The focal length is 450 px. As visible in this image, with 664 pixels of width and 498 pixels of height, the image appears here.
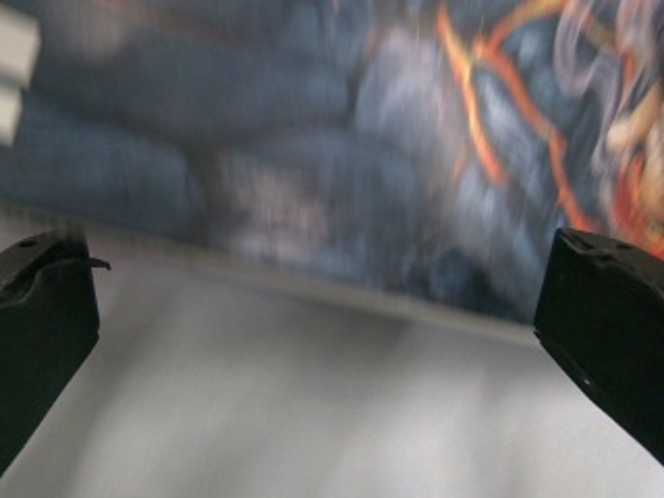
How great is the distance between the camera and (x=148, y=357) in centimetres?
10.2

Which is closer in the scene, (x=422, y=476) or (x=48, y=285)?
(x=48, y=285)

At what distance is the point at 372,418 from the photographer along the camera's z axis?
11.4cm

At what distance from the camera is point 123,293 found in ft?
0.35

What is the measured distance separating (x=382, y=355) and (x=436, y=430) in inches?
0.90

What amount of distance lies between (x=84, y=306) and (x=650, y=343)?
3.67 inches

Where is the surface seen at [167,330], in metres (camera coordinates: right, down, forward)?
(-0.040, 0.020, 0.106)

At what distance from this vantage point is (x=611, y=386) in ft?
0.26

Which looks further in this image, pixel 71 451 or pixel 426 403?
pixel 426 403

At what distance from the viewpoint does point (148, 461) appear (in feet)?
0.30

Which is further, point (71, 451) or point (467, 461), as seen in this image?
point (467, 461)

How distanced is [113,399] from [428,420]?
0.08m

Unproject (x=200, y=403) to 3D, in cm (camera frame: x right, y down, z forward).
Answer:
(-3.0, 3.6, 10.1)

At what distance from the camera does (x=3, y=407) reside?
5.9 cm

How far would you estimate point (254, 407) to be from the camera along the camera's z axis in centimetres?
10.5

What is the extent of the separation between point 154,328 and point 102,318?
0.040ft

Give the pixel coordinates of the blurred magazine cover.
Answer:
[430, 146]

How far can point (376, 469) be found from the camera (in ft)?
0.36
